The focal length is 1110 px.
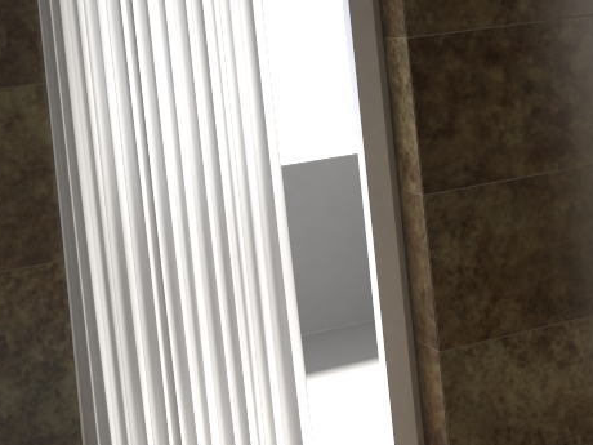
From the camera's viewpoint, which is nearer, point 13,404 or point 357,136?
point 13,404

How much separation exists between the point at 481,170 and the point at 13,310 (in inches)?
42.5

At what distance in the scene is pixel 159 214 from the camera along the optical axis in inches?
90.7

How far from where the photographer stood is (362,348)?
199 inches

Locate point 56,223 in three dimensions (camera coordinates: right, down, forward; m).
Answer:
(-0.48, 0.00, 2.25)

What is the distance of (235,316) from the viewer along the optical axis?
238cm

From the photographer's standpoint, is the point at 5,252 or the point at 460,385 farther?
the point at 460,385

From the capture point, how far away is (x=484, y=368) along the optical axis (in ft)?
8.74

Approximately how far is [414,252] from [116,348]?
738 mm

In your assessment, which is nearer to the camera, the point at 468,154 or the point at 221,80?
the point at 221,80

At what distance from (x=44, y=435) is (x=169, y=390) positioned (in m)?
0.26

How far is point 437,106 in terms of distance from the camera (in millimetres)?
2525

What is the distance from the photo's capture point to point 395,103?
259 cm

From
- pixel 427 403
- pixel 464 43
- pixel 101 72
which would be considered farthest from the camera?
pixel 427 403

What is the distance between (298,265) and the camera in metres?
5.28

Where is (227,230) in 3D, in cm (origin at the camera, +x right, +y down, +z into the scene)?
(-15, 1, 238)

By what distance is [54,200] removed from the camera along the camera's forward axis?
224 centimetres

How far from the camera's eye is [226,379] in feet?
7.84

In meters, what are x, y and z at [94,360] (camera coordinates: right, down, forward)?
(-0.40, 0.27, 2.27)

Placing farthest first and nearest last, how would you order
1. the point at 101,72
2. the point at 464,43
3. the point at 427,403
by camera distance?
the point at 427,403 > the point at 464,43 > the point at 101,72

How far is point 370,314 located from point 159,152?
3297 mm

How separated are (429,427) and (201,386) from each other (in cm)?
63

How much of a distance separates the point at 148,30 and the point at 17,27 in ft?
0.85
